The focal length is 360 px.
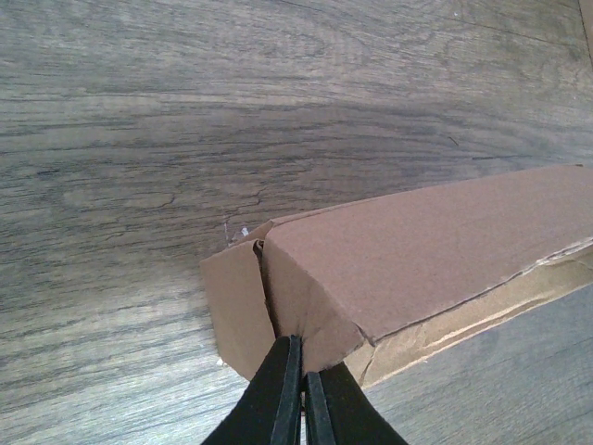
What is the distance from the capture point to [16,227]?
15.1cm

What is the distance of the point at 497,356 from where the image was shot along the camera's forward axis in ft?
0.873

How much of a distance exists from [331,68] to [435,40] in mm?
102

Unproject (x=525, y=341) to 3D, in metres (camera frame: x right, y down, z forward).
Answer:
(0.177, 0.091, 0.281)

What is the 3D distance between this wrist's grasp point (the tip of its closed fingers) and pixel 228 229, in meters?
0.107

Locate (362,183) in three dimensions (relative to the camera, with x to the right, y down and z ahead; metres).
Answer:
(0.040, -0.027, 0.230)

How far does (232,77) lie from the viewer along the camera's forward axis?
200 mm

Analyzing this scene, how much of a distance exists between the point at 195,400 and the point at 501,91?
12.64 inches

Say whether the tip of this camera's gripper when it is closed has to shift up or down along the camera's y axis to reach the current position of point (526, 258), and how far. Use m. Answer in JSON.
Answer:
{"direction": "up", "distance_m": 0.026}

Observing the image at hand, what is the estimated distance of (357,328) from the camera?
70mm

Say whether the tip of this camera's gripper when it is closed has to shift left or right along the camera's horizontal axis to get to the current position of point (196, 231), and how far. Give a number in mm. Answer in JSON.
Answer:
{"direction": "left", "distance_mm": 53}

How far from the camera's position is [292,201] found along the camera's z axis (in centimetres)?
20.8

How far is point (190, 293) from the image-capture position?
0.179 meters

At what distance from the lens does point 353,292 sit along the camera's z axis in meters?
0.079

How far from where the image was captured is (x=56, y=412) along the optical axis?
15.0cm

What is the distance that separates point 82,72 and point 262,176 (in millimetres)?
99

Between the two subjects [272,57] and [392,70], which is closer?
[272,57]

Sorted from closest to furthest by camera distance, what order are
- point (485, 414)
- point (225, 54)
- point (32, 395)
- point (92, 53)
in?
point (32, 395), point (92, 53), point (225, 54), point (485, 414)

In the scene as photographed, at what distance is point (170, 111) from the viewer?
7.24 inches

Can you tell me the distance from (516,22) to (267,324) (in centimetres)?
36.2

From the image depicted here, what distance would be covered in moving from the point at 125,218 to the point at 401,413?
19.6 cm

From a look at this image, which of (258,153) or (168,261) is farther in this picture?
(258,153)

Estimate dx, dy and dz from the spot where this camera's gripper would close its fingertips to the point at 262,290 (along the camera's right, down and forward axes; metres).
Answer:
(-0.012, -0.016, 0.011)

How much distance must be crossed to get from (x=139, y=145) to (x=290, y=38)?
0.112m

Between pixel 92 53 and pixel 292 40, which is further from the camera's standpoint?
pixel 292 40

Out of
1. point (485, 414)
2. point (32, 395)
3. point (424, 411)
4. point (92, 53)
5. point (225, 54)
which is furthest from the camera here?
point (485, 414)

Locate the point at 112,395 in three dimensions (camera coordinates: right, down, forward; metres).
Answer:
(-0.083, 0.075, 0.159)
